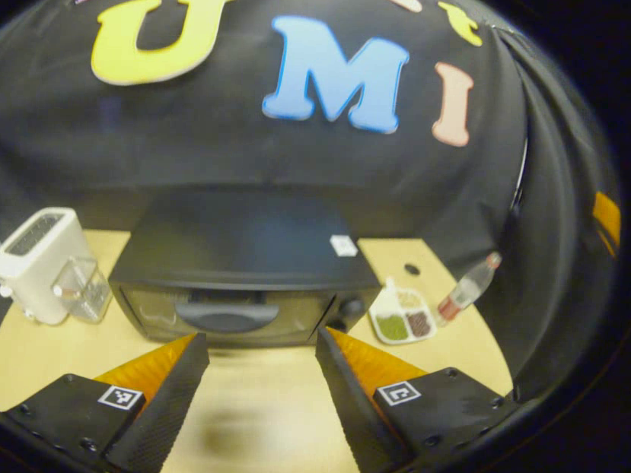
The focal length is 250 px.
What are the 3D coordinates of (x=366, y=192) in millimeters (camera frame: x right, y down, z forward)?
(153, -142, 694)

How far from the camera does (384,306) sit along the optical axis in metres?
0.487

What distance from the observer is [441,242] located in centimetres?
87.8

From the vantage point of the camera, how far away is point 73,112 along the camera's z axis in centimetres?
27.7

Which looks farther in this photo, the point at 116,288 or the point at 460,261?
the point at 460,261

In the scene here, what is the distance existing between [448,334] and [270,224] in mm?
476

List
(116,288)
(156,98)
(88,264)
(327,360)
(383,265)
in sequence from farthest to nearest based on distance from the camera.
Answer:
1. (383,265)
2. (156,98)
3. (88,264)
4. (116,288)
5. (327,360)

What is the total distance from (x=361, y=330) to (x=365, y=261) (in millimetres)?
199

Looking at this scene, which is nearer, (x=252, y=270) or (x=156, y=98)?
(x=252, y=270)

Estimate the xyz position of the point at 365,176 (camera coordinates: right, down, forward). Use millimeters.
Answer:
(147, -188, 656)

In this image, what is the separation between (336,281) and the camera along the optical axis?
0.288 metres

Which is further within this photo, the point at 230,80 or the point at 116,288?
the point at 230,80

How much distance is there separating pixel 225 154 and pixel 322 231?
0.328 metres

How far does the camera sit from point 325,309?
30.8cm

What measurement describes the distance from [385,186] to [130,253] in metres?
0.666

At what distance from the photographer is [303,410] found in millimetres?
278

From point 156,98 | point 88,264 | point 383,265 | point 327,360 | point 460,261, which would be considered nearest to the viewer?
point 327,360

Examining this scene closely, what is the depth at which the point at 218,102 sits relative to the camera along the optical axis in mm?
425

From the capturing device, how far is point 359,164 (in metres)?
0.628

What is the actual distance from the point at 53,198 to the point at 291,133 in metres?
0.720

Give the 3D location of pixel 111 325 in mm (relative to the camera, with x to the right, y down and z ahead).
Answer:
(-348, 193, 292)

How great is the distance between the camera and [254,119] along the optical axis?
477 mm

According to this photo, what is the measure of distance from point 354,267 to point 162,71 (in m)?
0.574
